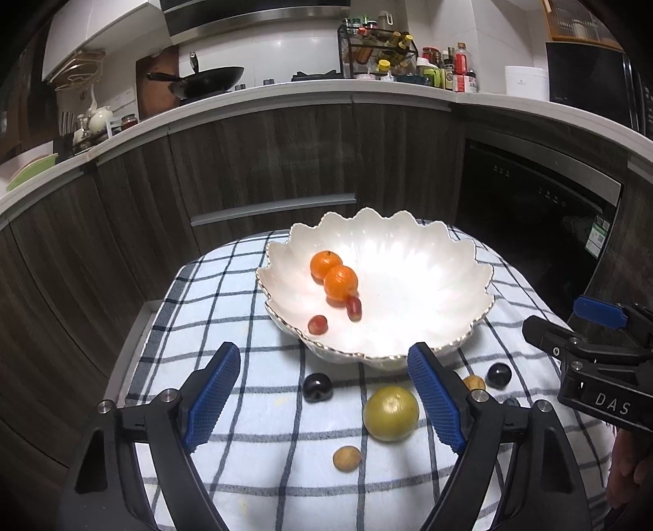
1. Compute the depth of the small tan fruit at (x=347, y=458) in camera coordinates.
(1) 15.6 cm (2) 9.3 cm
(1)
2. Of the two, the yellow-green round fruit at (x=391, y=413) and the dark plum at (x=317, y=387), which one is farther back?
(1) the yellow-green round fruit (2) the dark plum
(2)
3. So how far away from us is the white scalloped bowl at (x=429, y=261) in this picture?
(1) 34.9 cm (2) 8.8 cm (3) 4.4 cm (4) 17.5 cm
(1)
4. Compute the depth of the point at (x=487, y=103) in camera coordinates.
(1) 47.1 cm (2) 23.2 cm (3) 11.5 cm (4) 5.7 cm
(1)
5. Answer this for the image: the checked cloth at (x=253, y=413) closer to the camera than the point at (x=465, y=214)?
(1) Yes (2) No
(1)
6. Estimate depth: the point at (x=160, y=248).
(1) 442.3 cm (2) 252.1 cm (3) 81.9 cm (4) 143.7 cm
(3)
